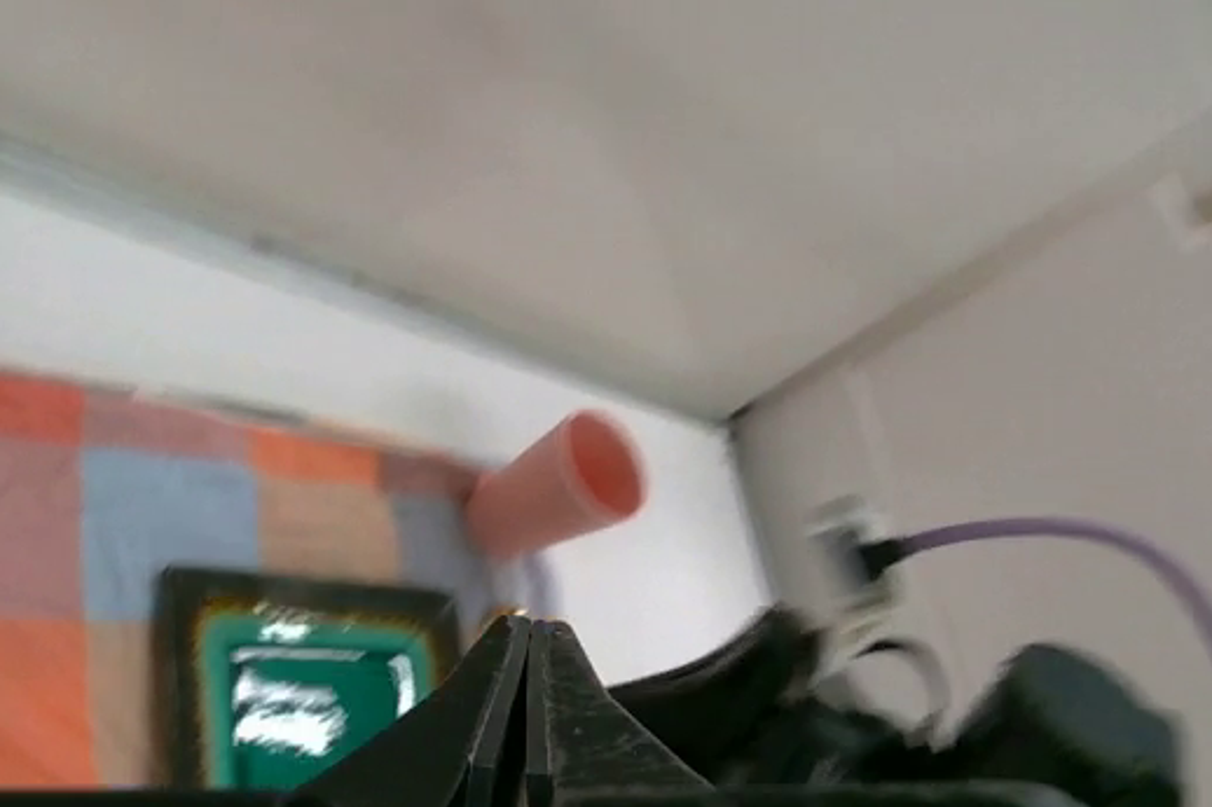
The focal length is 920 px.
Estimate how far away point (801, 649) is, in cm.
36.2
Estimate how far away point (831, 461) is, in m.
1.027
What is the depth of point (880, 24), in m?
0.618
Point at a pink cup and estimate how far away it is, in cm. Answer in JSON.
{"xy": [574, 485], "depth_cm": 62.7}
